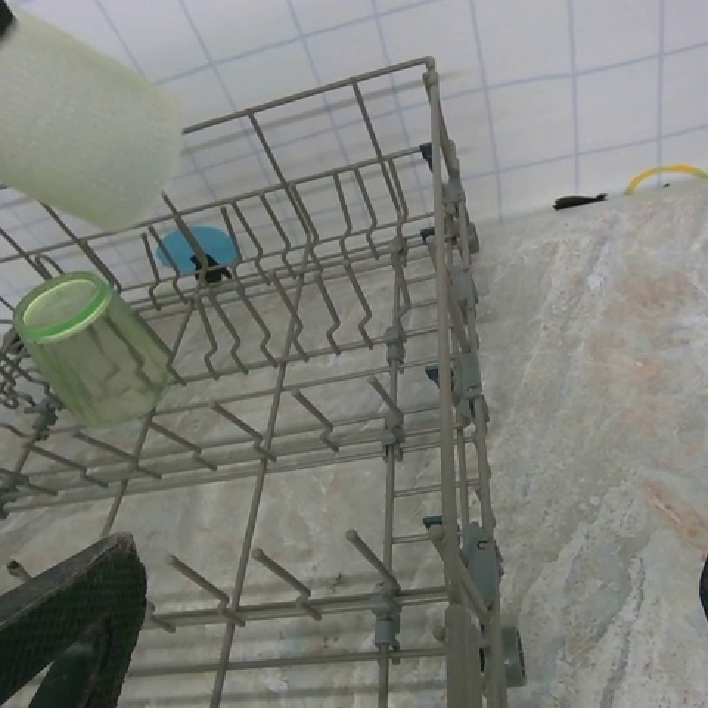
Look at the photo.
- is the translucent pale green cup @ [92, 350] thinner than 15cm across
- yes
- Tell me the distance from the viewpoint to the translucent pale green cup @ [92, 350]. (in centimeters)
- It's about 38.2cm away.
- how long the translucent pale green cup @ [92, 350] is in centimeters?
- Roughly 11.7cm.
